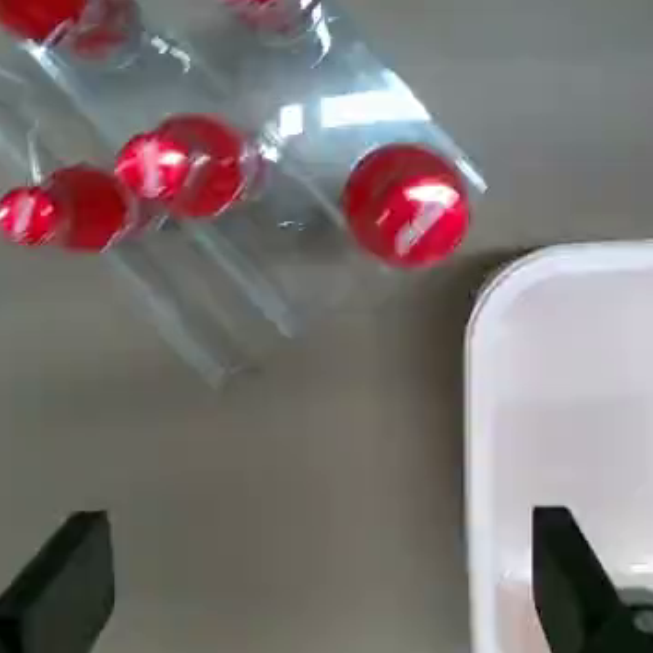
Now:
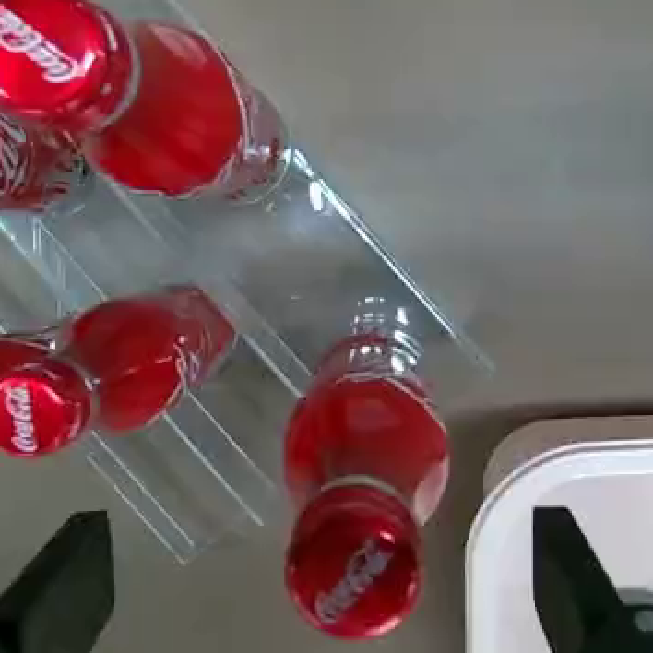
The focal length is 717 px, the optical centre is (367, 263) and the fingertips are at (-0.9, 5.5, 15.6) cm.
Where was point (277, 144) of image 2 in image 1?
out of view
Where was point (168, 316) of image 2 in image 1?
[234, 133]
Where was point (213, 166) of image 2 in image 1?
out of view
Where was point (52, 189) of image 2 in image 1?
[117, 36]
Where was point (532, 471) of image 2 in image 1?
[521, 267]
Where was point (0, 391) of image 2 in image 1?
[133, 149]
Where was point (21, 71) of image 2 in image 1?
out of view
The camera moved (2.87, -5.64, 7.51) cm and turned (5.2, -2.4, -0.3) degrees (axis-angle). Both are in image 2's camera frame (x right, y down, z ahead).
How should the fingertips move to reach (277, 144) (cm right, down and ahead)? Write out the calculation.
Same point in image 1: out of view, so can't triangulate
Depth by eye ≈ 30.7 cm
Right of the camera = (x - centre x) * depth / focal length = (277 - 367) * 30.7 / 717 = -3.9 cm
Down from the camera = (y - centre y) * depth / focal length = (144 - 263) * 30.7 / 717 = -5.1 cm
Offset = (right, down, depth) - fingertips = (-3.9, -5.1, 30.7) - (-0.9, 5.5, 15.6) = (-3.0, -10.6, 15.1) cm
If I closed now, would that point be between the fingertips? no
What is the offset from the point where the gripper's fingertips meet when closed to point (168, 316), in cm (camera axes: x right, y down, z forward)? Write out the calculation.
Same point in image 1: (234, 133)
Lens distortion: small
Without the rotation = (234, 133) rotated by (-5.2, 2.4, 0.3) degrees = (267, 199)
Parallax in y = 199 - 316 = -117 px
Pixels from centre = 199 - 263 = -64 px
Depth = (focal length * move down - pixels from centre * move ahead) / parallax = (717 * (-5.64) - (-64) * 7.51) / (-117) = (-4043.88 - (-480.64)) / (-117) = -3563.24 / (-117) = 30.5 cm
Right of the camera = (x - centre x) * depth / focal length = (168 - 367) * 30.5 / 717 = -8.5 cm
Down from the camera = (y - centre y) * depth / focal length = (316 - 263) * 30.5 / 717 = 2.3 cm
Offset = (right, down, depth) - fingertips = (-8.5, 2.3, 30.5) - (-0.9, 5.5, 15.6) = (-7.6, -3.2, 14.9) cm
If I closed now, would that point be between the fingertips? no
